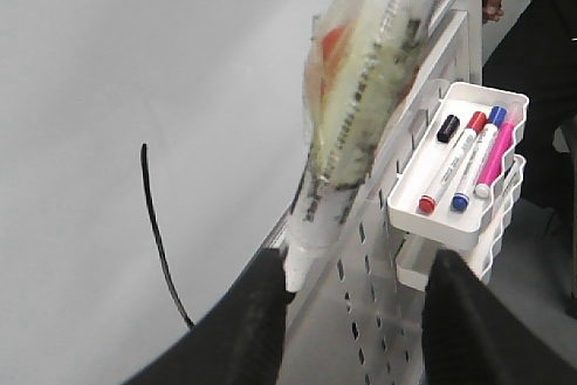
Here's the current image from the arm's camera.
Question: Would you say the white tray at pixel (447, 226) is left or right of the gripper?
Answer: Right

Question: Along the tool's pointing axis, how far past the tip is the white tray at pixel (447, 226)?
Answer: Roughly 34.1 cm

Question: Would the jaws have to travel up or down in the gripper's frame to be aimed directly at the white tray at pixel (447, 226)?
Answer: Down

